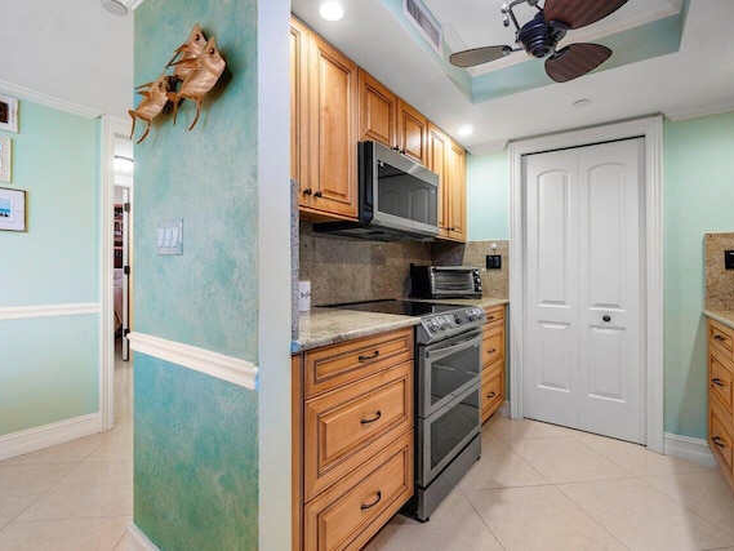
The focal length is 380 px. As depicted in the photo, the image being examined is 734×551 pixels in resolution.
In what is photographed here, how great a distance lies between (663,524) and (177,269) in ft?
7.94

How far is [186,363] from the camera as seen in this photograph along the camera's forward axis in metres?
1.31

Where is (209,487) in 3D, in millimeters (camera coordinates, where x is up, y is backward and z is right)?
(-696, -1227, -517)

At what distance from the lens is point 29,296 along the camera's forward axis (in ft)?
7.89

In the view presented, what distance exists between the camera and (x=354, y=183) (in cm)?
195

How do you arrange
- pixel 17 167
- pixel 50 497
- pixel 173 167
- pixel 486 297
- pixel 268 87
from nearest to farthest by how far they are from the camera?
pixel 268 87 → pixel 173 167 → pixel 50 497 → pixel 17 167 → pixel 486 297

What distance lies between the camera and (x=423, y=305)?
2.47 meters

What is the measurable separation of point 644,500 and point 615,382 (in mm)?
932

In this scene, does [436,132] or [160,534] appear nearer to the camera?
[160,534]

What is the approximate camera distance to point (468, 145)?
10.6 feet

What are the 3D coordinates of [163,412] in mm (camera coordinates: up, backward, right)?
(-529, -1438, -787)

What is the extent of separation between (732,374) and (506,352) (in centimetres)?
140

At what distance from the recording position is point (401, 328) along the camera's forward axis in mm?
1648

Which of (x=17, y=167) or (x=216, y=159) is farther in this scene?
(x=17, y=167)

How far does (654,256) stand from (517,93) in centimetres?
143

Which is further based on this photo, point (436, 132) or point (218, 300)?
point (436, 132)

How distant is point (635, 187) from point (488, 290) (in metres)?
1.26

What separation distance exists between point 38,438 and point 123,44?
2480 millimetres

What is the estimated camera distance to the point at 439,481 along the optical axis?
1.88 m

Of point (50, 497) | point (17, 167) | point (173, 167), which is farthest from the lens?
point (17, 167)

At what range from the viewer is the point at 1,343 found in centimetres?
231

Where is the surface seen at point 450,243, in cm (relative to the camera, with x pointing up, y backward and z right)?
(29, -343, 76)

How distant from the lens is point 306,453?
1218 mm
